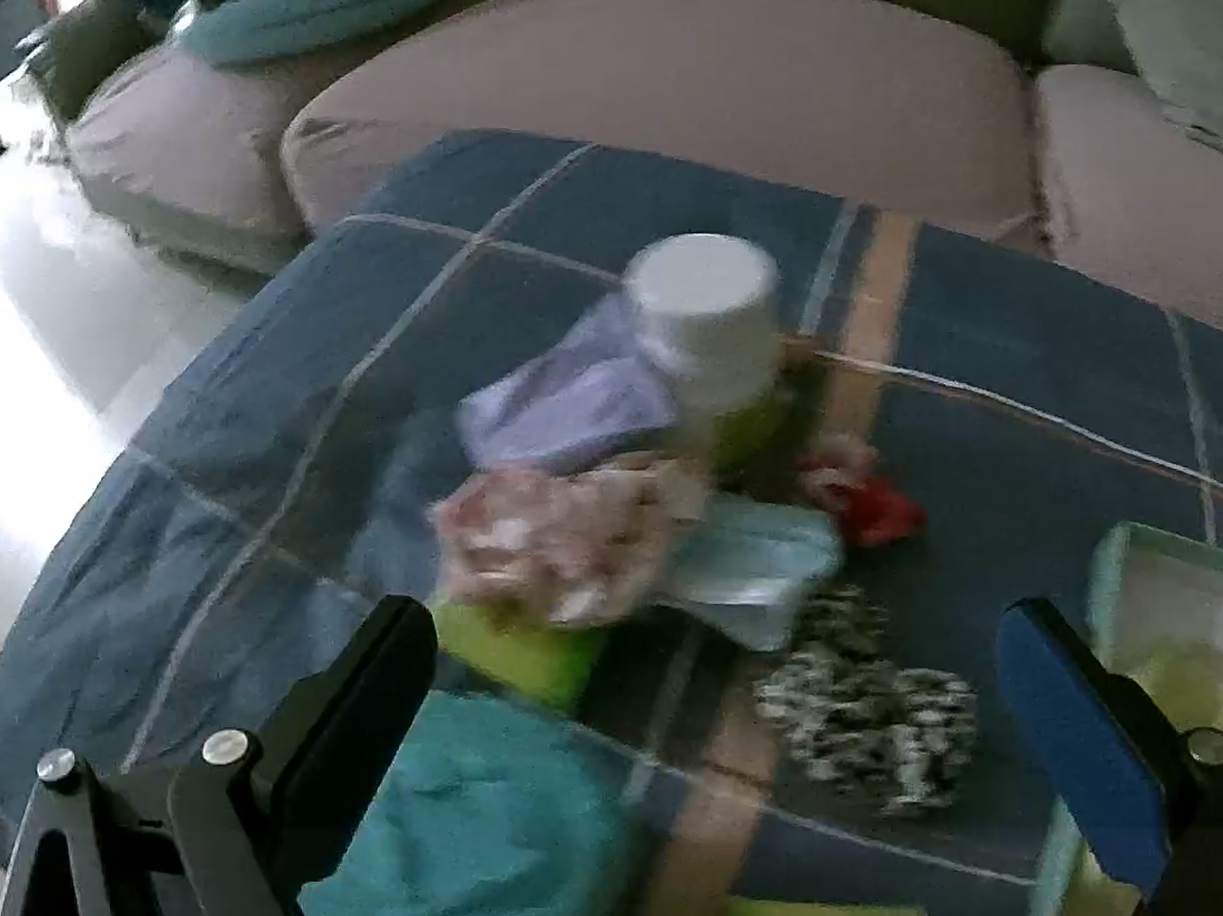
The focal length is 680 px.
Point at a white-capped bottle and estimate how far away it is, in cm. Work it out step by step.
Location: (715, 348)
Edges: (679, 234), (752, 406)
Apparent size = √((752 − 679)² + (406 − 234)²) = 187 px
Real size ≈ 6.9 cm
Distance from the camera = focal length × real size / apparent size = 680 × 6.9 / 187 = 25.1 cm
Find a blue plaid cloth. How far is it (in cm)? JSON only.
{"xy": [1104, 370], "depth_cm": 33.6}
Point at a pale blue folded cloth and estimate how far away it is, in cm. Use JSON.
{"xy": [754, 564], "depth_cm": 23.3}
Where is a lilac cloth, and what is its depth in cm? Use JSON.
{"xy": [560, 409], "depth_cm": 26.1}
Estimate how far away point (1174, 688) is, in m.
0.219
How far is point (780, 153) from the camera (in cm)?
48.1
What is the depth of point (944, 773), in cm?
19.2
